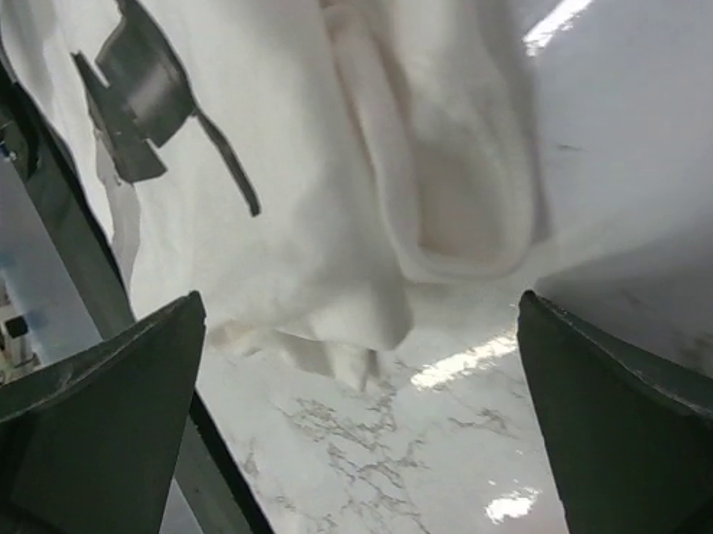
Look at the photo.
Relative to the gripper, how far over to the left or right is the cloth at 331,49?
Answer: Left by 0.7 centimetres.
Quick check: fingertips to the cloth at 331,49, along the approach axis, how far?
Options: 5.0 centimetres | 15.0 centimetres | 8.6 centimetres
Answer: 5.0 centimetres
